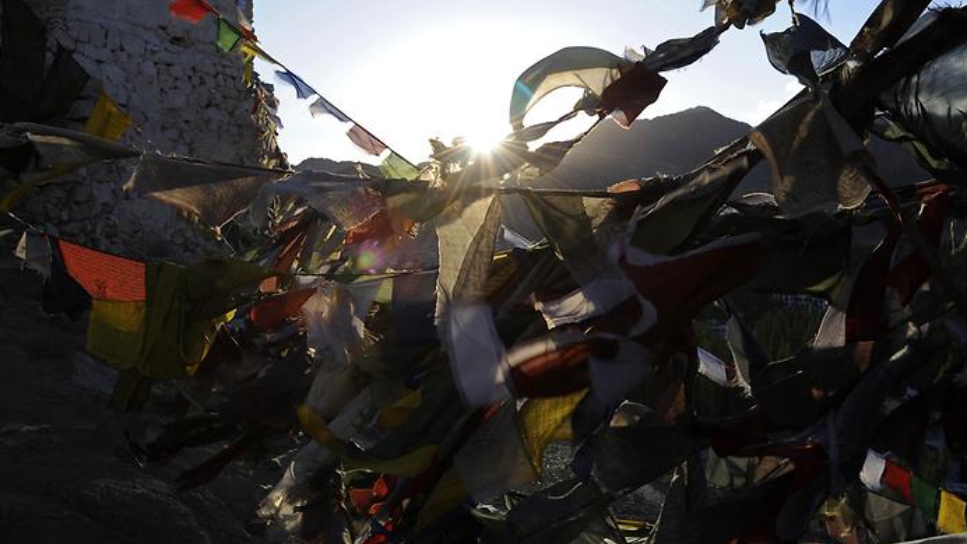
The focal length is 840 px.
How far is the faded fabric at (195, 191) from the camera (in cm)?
208.6
